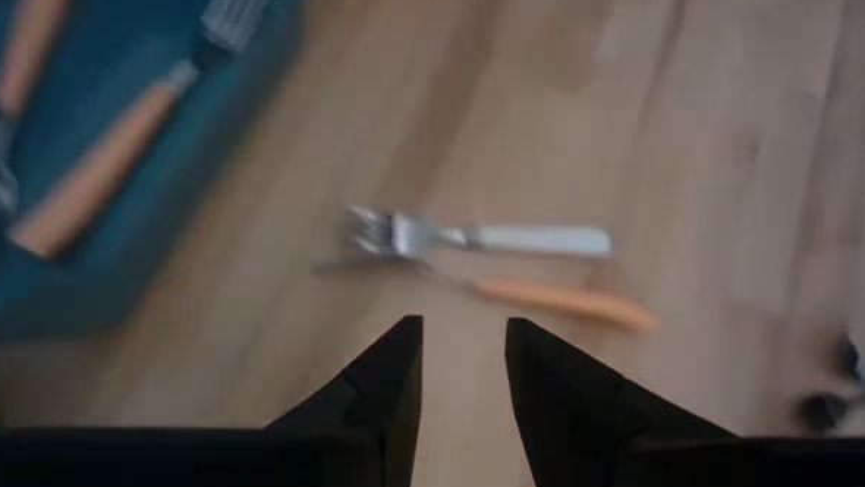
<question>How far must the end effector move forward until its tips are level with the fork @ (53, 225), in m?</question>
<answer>Around 0.127 m</answer>
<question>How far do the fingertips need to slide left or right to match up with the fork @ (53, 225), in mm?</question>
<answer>196 mm to the left</answer>
